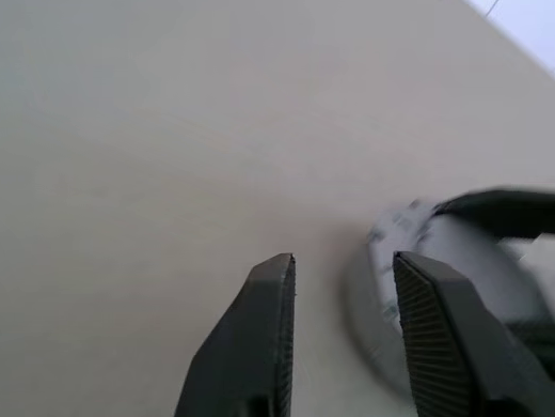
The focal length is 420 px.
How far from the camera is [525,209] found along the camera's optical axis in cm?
18.8

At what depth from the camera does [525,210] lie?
188 millimetres

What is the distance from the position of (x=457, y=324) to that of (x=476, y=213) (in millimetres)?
144

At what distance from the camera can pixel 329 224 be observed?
0.209 meters

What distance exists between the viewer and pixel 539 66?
0.527 m

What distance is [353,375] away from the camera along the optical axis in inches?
6.21

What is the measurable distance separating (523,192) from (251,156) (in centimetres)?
13.2

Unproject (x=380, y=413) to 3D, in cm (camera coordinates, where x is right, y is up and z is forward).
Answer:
(3.8, -7.5, 14.9)

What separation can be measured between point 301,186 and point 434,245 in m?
0.074

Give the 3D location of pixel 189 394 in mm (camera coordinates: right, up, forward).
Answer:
(-14, -30, 67)

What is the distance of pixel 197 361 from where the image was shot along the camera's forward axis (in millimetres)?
69

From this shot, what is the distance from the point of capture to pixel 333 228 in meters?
0.208

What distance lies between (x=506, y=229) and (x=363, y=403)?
0.355ft

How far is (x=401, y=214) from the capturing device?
19.0cm

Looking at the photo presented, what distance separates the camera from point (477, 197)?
19.4 cm

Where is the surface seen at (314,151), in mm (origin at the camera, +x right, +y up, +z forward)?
(21, 33, 243)
